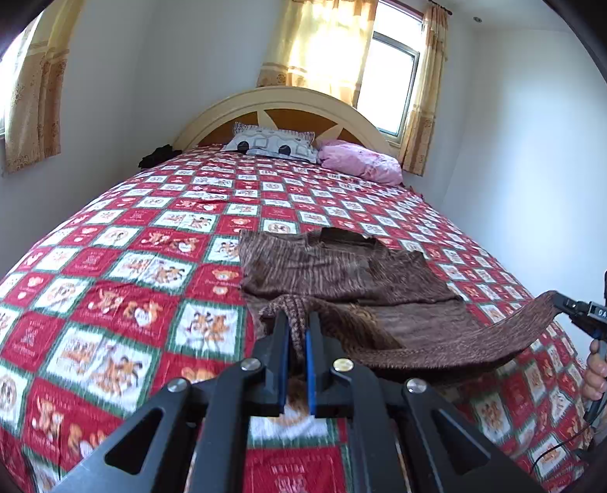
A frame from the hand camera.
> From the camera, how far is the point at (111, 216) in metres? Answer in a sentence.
I'd say 0.44 meters.
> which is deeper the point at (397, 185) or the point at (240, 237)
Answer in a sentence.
The point at (397, 185) is further.
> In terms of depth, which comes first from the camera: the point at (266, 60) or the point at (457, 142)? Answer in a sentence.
The point at (266, 60) is the nearer one.
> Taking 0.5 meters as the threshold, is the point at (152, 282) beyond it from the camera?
No
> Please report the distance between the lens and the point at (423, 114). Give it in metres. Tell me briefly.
Around 1.59 meters.
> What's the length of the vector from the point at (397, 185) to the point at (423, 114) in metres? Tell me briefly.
Close to 0.82 meters.
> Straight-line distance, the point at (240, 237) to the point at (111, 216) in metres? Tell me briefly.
Approximately 0.35 meters.
